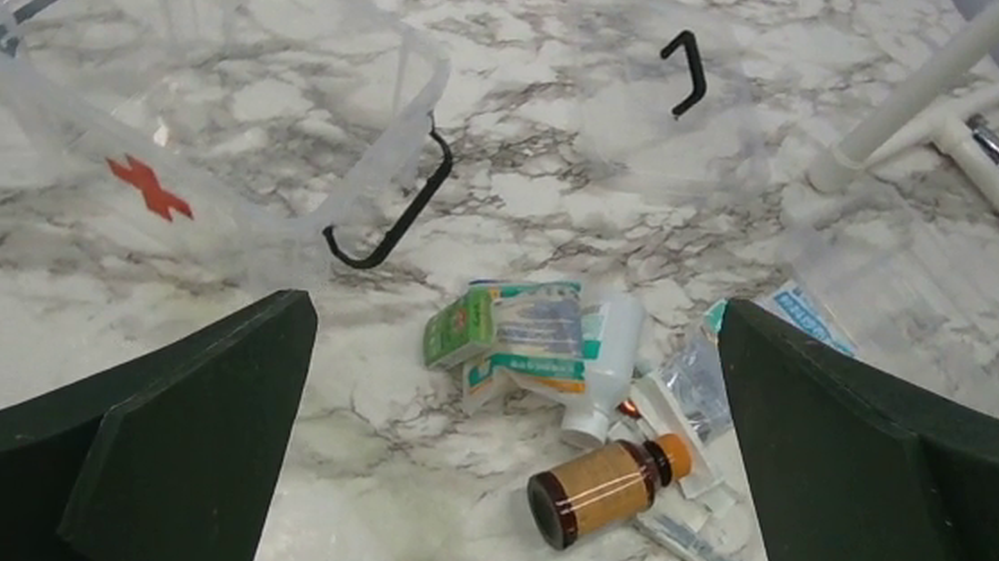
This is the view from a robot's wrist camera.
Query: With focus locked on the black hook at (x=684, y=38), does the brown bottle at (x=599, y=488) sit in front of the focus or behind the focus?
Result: in front of the focus
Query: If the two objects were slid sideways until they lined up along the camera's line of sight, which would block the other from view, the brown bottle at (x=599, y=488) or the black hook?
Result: the brown bottle
